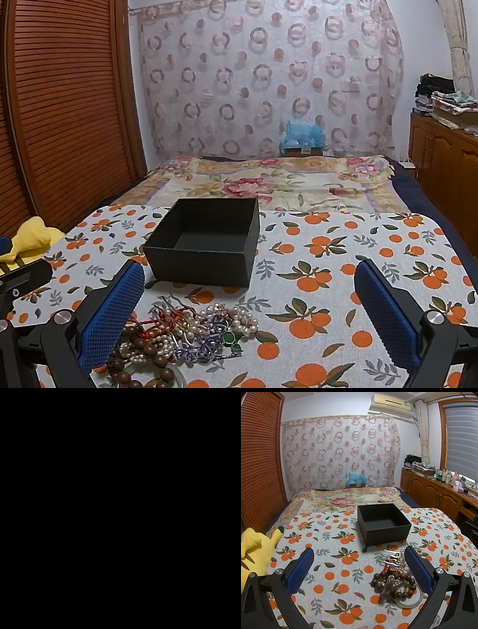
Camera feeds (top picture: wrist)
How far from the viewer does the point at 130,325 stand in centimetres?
25.0

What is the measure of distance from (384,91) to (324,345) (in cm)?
216.9

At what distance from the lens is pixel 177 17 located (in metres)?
1.866

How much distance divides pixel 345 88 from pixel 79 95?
190.7 cm

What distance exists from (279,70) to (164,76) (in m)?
1.036

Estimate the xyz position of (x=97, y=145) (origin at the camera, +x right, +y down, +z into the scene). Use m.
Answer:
(-0.715, -0.239, 1.147)

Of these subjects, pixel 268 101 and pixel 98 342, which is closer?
pixel 98 342

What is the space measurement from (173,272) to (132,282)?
21.9 cm

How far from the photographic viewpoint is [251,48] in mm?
1903

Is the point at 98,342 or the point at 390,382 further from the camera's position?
the point at 390,382

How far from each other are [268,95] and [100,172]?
147.9 cm

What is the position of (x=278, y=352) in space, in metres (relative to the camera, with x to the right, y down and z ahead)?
(0.036, 0.153, 0.213)

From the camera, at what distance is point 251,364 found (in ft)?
0.670

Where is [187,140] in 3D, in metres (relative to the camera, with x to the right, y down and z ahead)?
(-0.485, -0.497, 2.340)

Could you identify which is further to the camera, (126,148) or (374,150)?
(374,150)

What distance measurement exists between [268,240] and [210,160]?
50.91 inches

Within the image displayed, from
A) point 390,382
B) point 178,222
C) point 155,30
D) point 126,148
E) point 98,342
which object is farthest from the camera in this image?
point 155,30

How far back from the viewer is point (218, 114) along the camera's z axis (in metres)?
2.187

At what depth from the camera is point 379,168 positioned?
1.296 m

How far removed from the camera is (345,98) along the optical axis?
191.1 centimetres

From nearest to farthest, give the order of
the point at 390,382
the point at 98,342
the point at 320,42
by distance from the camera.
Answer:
the point at 98,342 → the point at 390,382 → the point at 320,42

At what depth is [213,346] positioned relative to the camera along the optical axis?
219mm

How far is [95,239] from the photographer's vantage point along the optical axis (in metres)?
0.424
